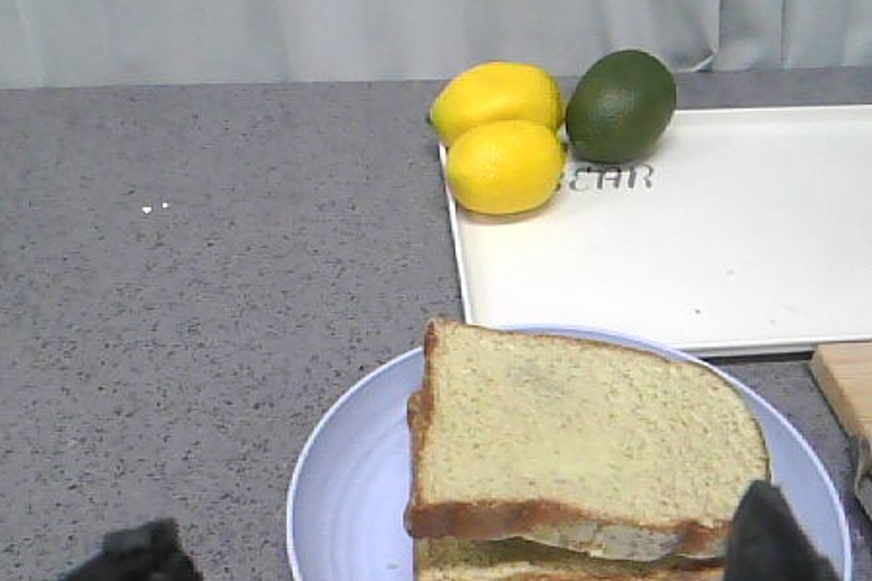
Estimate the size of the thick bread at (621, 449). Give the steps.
Actual size: about 14.2 cm
Opposite edges: (412, 426), (768, 466)
Size in the image = sqrt((768 - 412)^2 + (466 - 426)^2) = 358 px
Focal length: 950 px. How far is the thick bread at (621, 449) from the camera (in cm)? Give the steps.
Distance = focal length * actual size / size in the image = 950 * 14.2 / 358 = 37.7 cm
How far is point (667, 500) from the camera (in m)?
0.354
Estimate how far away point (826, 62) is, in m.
0.788
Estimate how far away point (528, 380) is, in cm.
39.7
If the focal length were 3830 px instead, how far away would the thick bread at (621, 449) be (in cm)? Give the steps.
Distance = focal length * actual size / size in the image = 3830 * 14.2 / 358 = 151.9 cm
